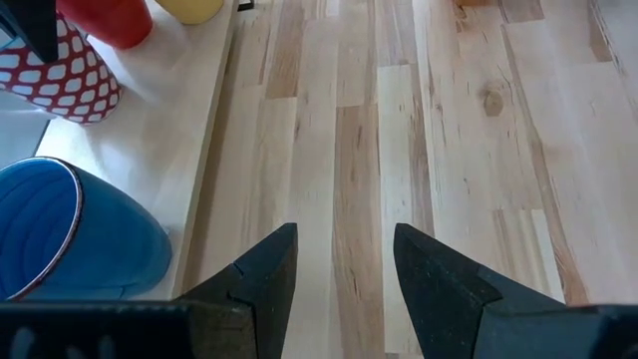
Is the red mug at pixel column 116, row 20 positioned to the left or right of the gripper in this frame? Left.
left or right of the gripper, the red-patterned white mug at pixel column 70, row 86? Left.
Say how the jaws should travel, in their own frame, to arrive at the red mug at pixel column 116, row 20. Left: 22.9 centimeters; up: 10.1 centimeters; forward: 28.1 centimeters.
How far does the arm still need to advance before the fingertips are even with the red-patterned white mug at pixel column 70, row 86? 21.1 centimeters.
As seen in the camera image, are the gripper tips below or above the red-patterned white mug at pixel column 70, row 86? Below.
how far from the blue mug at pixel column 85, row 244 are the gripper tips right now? 15.2 centimeters.
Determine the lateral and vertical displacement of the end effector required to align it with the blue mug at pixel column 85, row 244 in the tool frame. Left: 13.8 centimeters; down: 3.5 centimeters.
